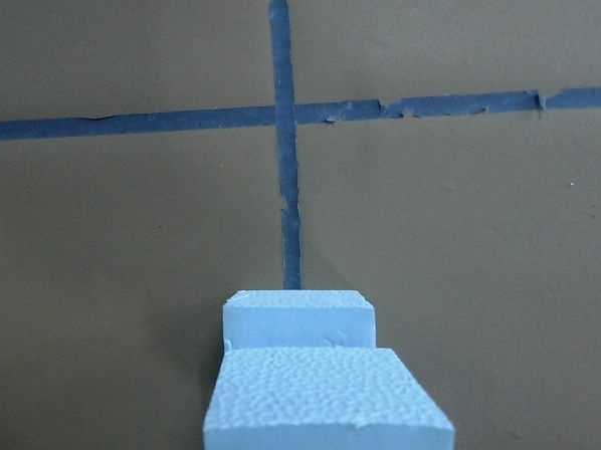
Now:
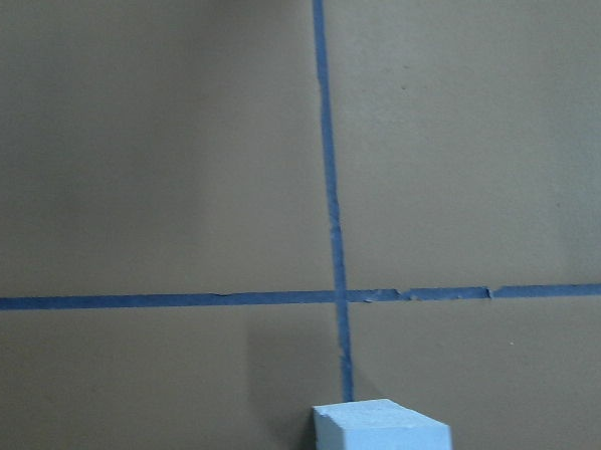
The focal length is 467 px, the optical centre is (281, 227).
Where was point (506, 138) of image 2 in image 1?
out of view
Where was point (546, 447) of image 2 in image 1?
[488, 363]
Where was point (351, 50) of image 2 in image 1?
out of view
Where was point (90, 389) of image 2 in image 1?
out of view
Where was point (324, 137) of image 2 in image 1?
out of view
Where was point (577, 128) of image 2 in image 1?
out of view
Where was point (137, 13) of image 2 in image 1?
out of view
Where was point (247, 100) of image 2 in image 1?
out of view
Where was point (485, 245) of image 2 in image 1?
[422, 26]
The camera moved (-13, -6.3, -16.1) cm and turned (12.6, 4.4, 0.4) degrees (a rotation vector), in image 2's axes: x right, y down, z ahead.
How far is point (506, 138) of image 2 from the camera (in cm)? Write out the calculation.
In image 1: out of view, so can't triangulate
Depth by eye: about 43.8 cm
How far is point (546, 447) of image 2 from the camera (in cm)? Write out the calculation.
In image 1: (488, 363)
Lens distortion: small
Without the rotation = (488, 363) rotated by (-12.6, -4.4, -0.4) degrees = (465, 476)
Shift in x = 465 - 546 = -81 px
Pixels from centre = 465 - 281 = 184 px
Depth = (focal length * move right - pixels from centre * move ahead) / shift = (467 * (-13) - 184 * (-16.1)) / (-81) = (-6071 - (-2962.4)) / (-81) = -3108.6 / (-81) = 38.4 cm
